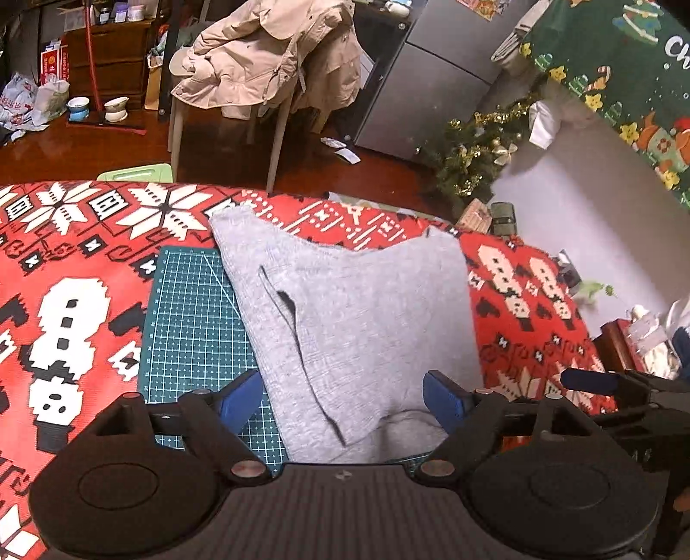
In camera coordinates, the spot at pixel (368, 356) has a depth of 257 millimeters.
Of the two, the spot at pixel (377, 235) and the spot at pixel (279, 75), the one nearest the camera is the spot at pixel (377, 235).
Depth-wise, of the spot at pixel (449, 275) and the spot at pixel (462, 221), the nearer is the spot at pixel (449, 275).
